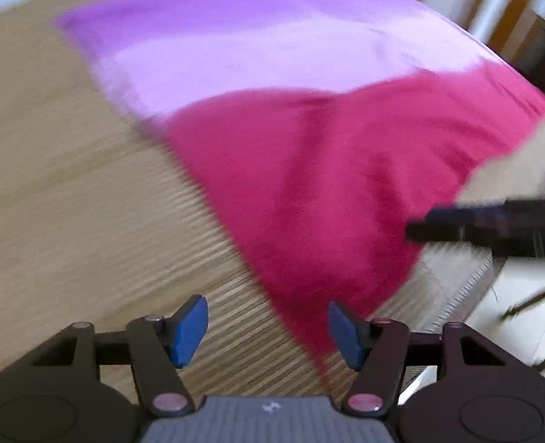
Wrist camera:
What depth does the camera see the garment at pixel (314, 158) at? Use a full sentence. From the viewpoint of this photo, the garment at pixel (314, 158) is 28.6 cm away.
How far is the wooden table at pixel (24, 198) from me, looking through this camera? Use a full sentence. From where the picture was taken, the wooden table at pixel (24, 198) is about 21.9 cm away.
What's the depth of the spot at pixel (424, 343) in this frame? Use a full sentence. The image puts the spot at pixel (424, 343) at a depth of 8.7 cm.
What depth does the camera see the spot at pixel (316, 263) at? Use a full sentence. From where the picture was taken, the spot at pixel (316, 263) is about 23.1 cm away.
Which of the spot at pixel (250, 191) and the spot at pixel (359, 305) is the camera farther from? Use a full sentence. Comparing the spot at pixel (359, 305) and the spot at pixel (250, 191), the more distant object is the spot at pixel (250, 191).
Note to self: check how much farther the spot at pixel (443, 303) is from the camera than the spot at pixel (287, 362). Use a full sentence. From the viewpoint, the spot at pixel (443, 303) is farther than the spot at pixel (287, 362) by approximately 4.9 cm.
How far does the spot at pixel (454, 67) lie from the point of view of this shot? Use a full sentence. From the lens, the spot at pixel (454, 67) is about 49.2 cm away.
